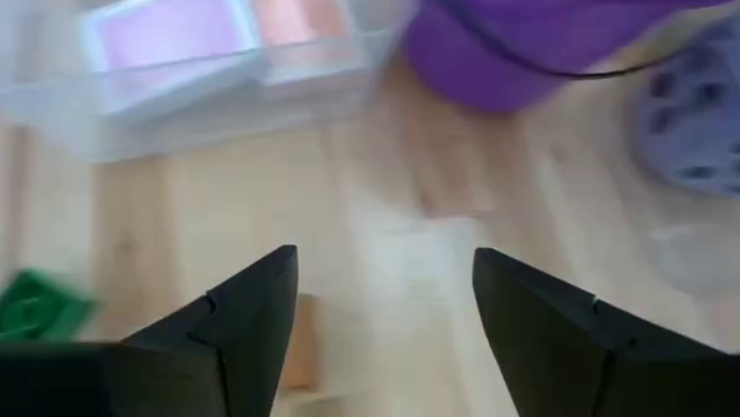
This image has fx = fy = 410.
### What is the distance that the fingertips are from the green brick?
A: 293 mm B: 880 mm C: 169 mm D: 508 mm
C: 169 mm

